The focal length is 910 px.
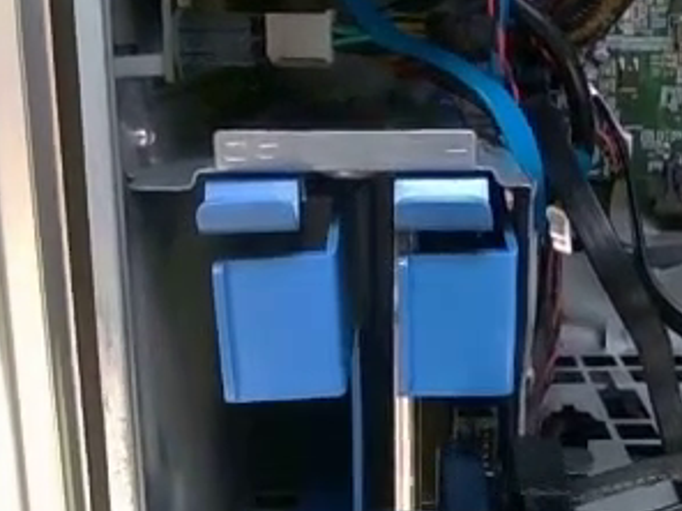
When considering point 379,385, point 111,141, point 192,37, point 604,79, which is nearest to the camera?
point 111,141

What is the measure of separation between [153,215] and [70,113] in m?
0.027

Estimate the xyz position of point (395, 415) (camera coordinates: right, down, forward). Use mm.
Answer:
(10, 30, 173)

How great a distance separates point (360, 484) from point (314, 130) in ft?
0.290

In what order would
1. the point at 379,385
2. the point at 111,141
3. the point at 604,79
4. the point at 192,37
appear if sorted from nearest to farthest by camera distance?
the point at 111,141 < the point at 192,37 < the point at 379,385 < the point at 604,79

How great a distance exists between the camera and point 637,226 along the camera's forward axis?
10.78 inches

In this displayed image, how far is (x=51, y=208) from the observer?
328 mm

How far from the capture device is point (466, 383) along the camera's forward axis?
0.530ft

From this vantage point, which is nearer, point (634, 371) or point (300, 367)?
point (300, 367)

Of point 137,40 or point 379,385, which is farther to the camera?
point 379,385

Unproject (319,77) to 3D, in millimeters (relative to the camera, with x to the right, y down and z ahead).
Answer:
(-5, -42, 215)

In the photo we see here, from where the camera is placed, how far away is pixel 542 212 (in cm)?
19.8

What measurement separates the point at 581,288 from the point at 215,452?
0.140 metres

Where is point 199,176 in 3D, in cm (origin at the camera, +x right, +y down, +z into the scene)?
(-2.4, -1.4, 15.7)

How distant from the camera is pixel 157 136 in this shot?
165mm

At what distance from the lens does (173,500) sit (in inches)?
7.74

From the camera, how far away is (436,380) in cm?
16.2

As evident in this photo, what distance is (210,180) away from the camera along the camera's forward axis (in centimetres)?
15.7

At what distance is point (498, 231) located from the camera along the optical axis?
6.24 inches

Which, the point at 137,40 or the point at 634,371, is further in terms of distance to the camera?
the point at 634,371

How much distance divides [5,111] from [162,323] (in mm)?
177
